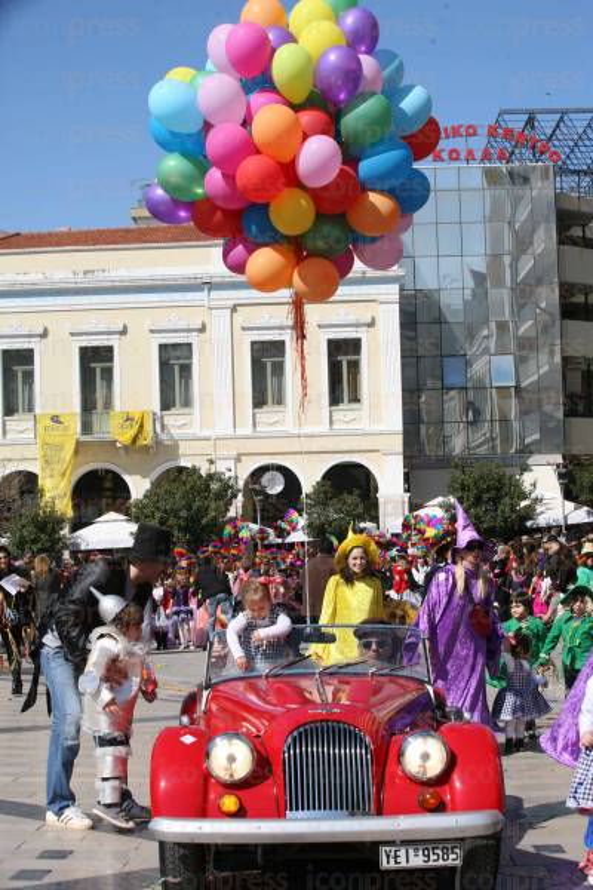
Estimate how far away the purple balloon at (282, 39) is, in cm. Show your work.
Opposite edges: (271, 49), (295, 39)
True size: about 21.5 cm
Apparent size = sqrt((295 - 271)^2 + (49 - 39)^2) = 26 px
Focal length: about 1420 px
Depth = focal length * true size / apparent size = 1420 * 21.5 / 26 = 1174.2 cm
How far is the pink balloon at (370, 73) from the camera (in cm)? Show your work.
Opposite edges: (370, 55), (372, 92)
True size: about 30.5 cm
Apparent size = sqrt((372 - 370)^2 + (92 - 55)^2) = 37 px
Depth = focal length * true size / apparent size = 1420 * 30.5 / 37 = 1170.5 cm
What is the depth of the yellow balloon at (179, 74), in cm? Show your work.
Opposite edges: (168, 70), (195, 76)
True size: about 23.5 cm
Apparent size = sqrt((195 - 168)^2 + (76 - 70)^2) = 28 px
Depth = focal length * true size / apparent size = 1420 * 23.5 / 28 = 1191.8 cm
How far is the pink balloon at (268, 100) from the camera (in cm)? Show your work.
Opposite edges: (246, 117), (284, 98)
True size: about 33.8 cm
Apparent size = sqrt((284 - 246)^2 + (117 - 98)^2) = 42 px
Depth = focal length * true size / apparent size = 1420 * 33.8 / 42 = 1142.8 cm
